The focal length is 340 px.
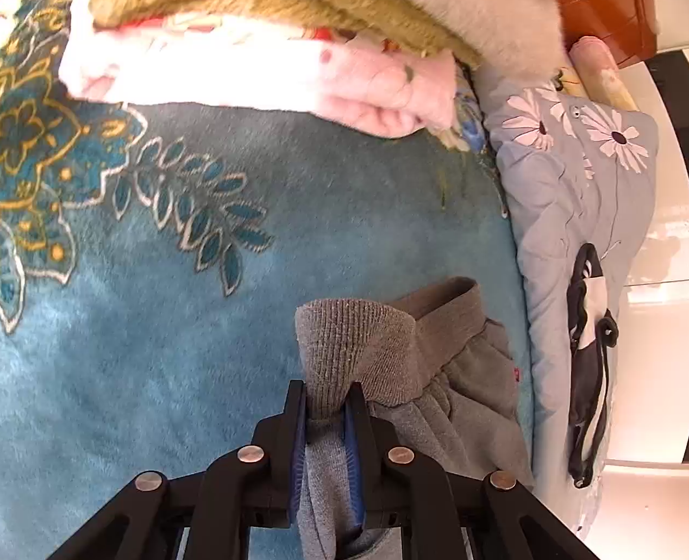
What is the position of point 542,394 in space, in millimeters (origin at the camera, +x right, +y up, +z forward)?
(309, -170, 430)

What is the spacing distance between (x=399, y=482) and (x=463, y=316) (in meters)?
0.227

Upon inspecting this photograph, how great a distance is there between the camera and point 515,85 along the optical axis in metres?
0.386

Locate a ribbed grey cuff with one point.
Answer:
(353, 348)

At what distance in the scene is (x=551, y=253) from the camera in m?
0.406

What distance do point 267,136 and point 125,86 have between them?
0.100 metres

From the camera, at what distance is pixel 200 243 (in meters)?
0.170

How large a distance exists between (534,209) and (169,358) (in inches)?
17.81

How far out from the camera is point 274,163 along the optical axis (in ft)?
0.681

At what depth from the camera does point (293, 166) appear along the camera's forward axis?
0.217 metres

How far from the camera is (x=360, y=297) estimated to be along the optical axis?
0.240 metres

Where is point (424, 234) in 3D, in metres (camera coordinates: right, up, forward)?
(0.074, 0.043, 0.301)

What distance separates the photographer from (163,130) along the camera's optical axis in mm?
159

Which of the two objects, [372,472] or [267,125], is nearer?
[372,472]

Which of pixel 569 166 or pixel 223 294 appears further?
pixel 569 166

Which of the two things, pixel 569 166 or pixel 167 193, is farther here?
pixel 569 166

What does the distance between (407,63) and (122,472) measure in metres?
0.320

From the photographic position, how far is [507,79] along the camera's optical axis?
38.8cm
